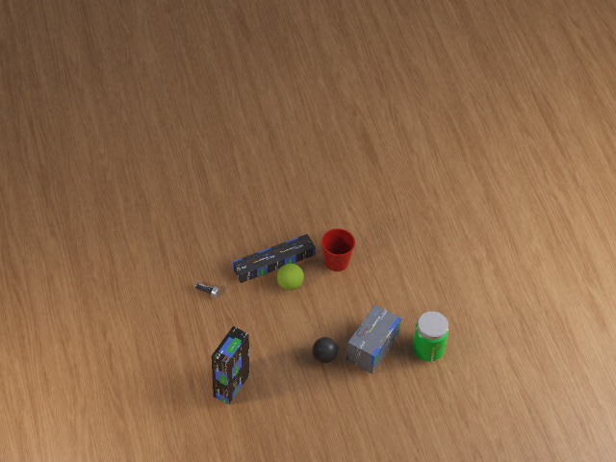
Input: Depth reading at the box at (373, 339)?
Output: 3.17 meters.
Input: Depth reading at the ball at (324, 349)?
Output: 3.17 meters.
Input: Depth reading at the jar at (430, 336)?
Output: 3.14 meters.
